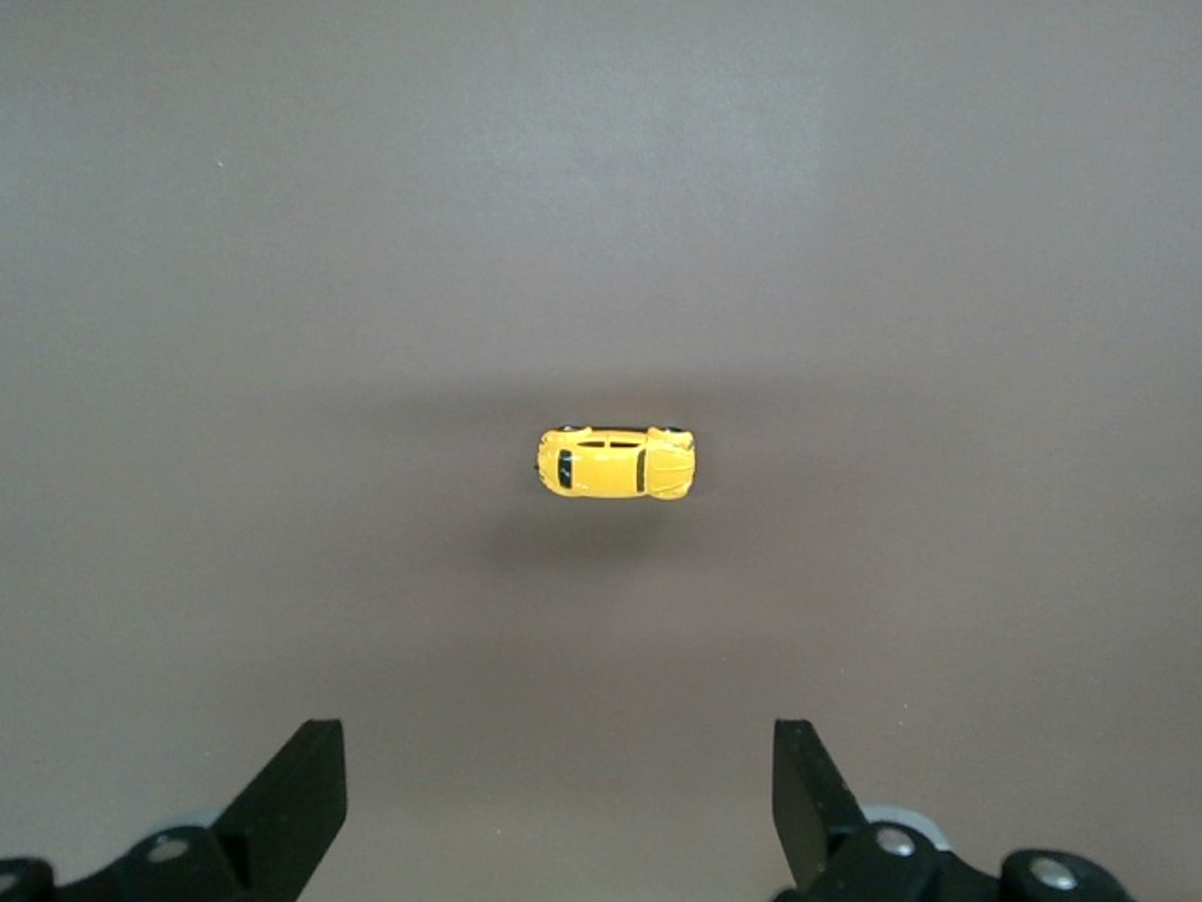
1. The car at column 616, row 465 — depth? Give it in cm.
Around 47.0 cm
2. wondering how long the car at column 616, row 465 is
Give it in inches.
Around 4.1 in
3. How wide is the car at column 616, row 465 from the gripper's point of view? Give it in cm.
Around 4.6 cm
